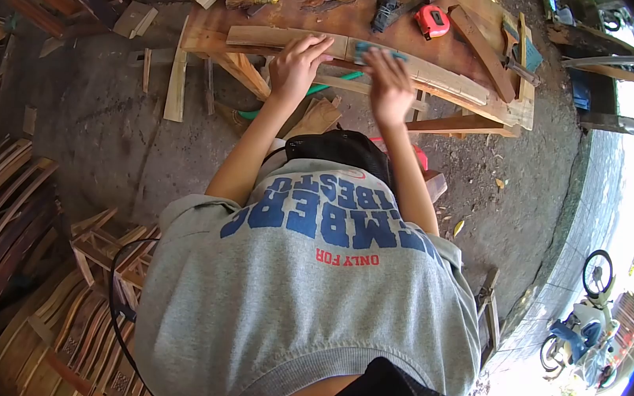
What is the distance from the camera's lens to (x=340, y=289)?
0.627 ft

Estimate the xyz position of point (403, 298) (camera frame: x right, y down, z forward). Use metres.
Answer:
(0.077, 0.088, 0.190)

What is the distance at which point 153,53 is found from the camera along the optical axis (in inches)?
38.35

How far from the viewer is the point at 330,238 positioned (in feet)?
0.74

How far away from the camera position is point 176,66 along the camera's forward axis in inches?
40.16

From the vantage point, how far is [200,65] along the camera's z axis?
1.04 meters

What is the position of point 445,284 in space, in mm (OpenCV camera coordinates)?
(140, 94, 223)

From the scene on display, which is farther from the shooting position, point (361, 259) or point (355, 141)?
point (355, 141)

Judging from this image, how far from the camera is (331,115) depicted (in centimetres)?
120.7

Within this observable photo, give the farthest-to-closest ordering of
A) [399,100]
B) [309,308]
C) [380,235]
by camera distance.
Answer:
[399,100], [380,235], [309,308]

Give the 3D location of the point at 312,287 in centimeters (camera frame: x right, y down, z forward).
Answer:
(-0.3, 7.2, 18.5)

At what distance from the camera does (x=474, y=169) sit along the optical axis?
4.308 ft

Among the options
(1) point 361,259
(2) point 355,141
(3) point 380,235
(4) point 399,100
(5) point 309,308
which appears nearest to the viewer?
(5) point 309,308

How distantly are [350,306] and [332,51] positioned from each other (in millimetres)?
374

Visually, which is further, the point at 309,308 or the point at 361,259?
the point at 361,259

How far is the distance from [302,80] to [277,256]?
0.897 ft

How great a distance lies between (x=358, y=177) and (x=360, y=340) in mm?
232

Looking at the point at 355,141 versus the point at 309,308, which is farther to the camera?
the point at 355,141

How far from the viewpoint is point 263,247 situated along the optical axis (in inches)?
7.40

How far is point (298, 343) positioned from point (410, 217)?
29.4 cm

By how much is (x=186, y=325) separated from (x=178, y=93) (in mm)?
1343

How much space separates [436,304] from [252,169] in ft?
1.00

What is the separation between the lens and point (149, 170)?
4.076 ft
